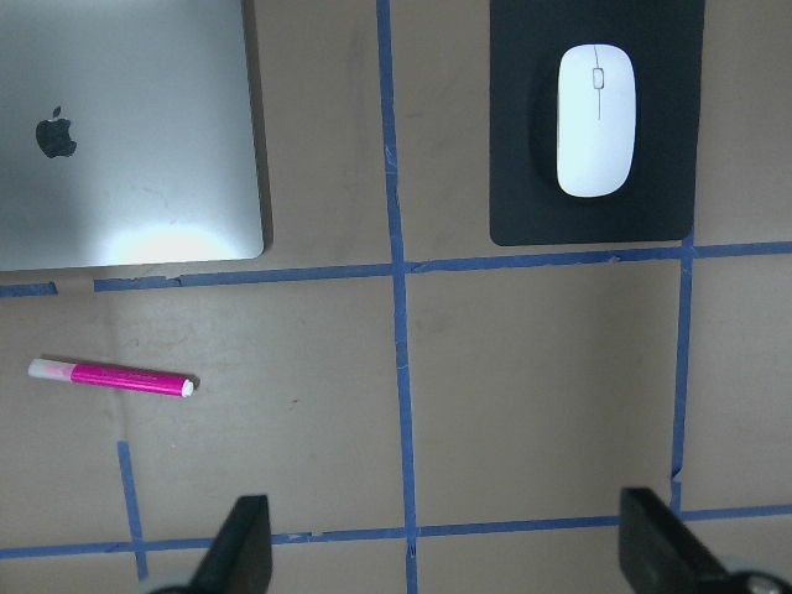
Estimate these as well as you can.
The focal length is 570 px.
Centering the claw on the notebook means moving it twenty-two centimetres to the left and fifteen centimetres up.
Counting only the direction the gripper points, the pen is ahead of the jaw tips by thirty centimetres.
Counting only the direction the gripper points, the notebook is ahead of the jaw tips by twenty-nine centimetres.
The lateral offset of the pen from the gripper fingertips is twenty-five centimetres to the left.
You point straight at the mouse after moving thirteen centimetres to the right and sixteen centimetres up.
